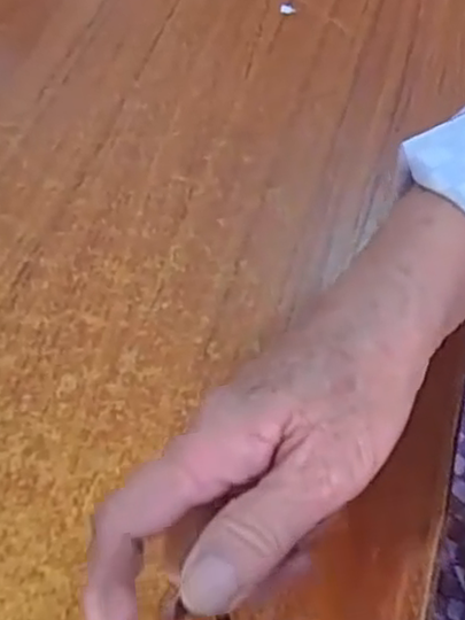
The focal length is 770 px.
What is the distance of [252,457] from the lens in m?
0.25

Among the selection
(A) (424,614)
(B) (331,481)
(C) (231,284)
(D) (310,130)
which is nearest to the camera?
(B) (331,481)

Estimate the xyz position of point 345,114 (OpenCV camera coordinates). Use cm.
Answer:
(6.7, -11.7, 45.3)

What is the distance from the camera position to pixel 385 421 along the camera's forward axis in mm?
246

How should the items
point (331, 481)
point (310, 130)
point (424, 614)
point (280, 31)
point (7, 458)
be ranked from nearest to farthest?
point (331, 481)
point (424, 614)
point (7, 458)
point (310, 130)
point (280, 31)

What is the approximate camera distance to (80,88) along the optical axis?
0.48 m

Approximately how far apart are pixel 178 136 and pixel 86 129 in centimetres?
5.7

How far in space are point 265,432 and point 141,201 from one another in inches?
8.51

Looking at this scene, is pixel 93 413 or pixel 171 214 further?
pixel 171 214

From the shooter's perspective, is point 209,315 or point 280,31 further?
point 280,31

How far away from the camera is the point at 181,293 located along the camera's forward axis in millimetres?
394

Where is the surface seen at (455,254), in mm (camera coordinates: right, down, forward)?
(77, -19, 263)

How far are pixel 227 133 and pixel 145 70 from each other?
7.9 cm

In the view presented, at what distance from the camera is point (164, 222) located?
41.9 centimetres

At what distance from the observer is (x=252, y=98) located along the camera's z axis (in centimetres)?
46.2

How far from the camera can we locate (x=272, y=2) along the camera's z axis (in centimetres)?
50.5

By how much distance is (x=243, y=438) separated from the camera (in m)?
0.24

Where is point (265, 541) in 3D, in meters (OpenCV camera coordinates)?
(0.010, 0.068, 0.237)

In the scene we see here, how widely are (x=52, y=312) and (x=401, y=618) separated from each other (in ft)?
0.69

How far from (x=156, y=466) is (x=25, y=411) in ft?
0.45

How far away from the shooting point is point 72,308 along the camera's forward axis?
0.39 meters

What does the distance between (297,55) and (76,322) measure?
22.3cm

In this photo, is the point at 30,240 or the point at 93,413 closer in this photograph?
the point at 93,413
